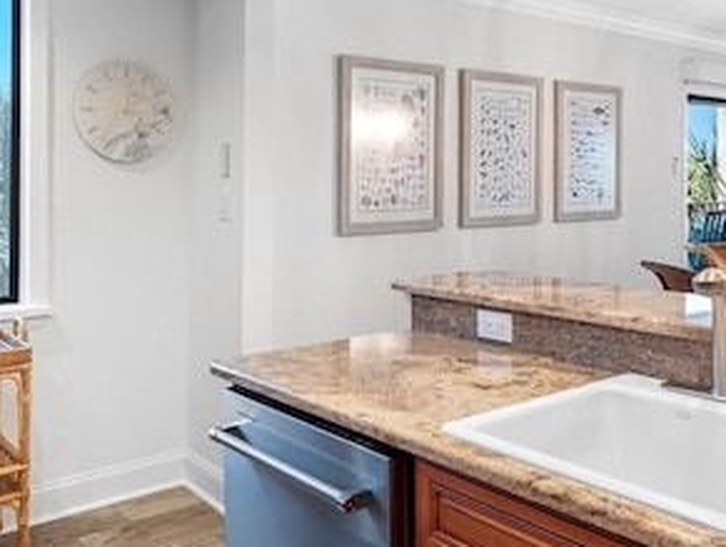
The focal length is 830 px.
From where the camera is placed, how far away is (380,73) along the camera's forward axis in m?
3.66

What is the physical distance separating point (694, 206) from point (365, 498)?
4.67m

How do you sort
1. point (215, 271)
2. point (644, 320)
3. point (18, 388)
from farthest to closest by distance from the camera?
point (215, 271), point (18, 388), point (644, 320)

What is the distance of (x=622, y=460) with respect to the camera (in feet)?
5.89

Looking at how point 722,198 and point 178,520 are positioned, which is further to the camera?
point 722,198

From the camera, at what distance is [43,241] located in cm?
337

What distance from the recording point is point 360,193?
3656 millimetres

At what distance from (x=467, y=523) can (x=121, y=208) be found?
2.46 m

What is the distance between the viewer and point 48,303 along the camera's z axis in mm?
3421

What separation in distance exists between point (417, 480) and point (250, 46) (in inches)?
85.9

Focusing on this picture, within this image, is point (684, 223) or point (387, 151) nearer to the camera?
point (387, 151)

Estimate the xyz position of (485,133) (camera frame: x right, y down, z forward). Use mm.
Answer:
(617, -708, 4106)

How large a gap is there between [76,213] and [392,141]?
1.38 meters

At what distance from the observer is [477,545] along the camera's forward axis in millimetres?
1488

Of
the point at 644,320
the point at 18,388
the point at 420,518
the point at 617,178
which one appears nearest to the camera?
the point at 420,518

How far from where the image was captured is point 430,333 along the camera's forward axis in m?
2.57

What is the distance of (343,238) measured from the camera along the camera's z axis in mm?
3645

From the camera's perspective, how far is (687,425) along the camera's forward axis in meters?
1.70

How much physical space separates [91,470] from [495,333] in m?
2.05

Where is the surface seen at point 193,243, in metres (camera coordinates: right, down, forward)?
(-0.74, -0.15, 3.71)

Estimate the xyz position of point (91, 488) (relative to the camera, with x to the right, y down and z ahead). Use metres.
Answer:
(-1.11, 0.86, 3.62)

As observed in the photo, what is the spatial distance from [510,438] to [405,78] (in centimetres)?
244

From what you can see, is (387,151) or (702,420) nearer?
(702,420)
